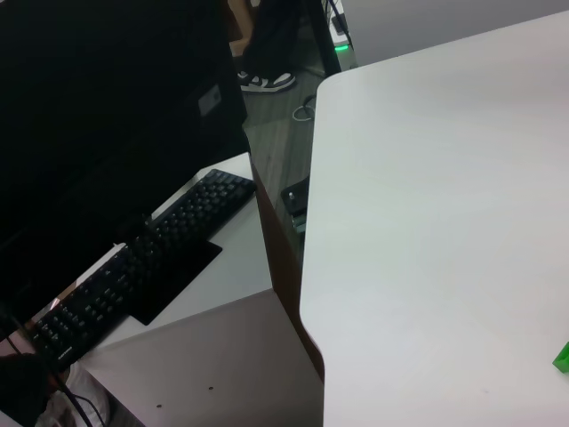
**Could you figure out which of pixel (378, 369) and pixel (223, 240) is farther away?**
Pixel (223, 240).

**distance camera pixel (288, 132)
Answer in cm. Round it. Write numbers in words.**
One hundred ninety-nine centimetres.

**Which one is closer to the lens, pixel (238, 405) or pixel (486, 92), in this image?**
Pixel (486, 92).

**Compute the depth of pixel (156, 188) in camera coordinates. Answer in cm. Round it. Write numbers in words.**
Eighty centimetres.

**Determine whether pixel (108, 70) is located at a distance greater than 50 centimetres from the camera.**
Yes.

